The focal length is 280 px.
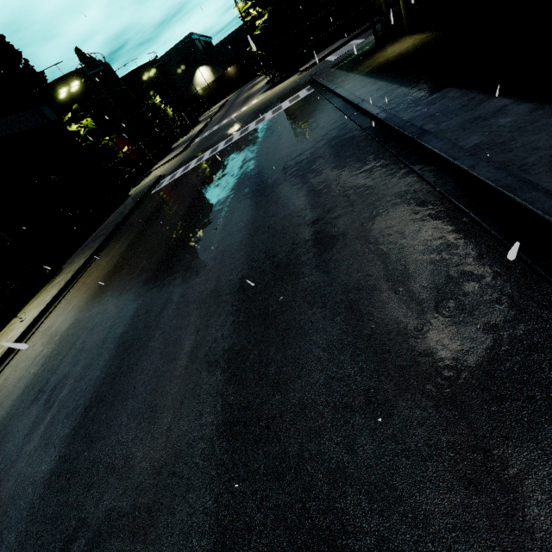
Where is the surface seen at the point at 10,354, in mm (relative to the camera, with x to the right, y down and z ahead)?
(-10270, 3023, 10688)

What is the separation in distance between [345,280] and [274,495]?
2979 millimetres

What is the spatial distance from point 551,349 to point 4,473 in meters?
9.13

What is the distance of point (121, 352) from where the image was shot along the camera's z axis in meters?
6.59

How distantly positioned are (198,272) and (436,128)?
6.56 metres

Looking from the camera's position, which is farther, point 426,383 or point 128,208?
point 128,208

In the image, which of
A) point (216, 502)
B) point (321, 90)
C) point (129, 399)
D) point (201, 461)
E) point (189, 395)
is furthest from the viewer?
point (321, 90)

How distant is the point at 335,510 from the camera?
2529 mm

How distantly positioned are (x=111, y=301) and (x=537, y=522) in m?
10.5

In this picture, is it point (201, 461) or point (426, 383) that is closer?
point (426, 383)

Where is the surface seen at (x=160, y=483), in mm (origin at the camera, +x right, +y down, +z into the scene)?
(-1510, 2720, 3619)

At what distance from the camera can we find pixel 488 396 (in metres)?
2.55

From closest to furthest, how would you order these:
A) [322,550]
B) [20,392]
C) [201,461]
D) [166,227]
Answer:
1. [322,550]
2. [201,461]
3. [20,392]
4. [166,227]

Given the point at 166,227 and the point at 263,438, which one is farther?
the point at 166,227

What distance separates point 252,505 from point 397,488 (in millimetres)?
1500

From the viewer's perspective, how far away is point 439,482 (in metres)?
2.32

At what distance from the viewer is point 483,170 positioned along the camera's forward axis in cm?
426

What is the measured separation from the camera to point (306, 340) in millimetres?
4059

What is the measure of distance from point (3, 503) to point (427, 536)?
6.95 m

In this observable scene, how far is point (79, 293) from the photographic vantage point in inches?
475

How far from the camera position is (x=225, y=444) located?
354 cm

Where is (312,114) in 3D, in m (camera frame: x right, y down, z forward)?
(1.81, -7.99, 13.64)

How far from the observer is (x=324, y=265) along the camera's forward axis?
5.05 metres
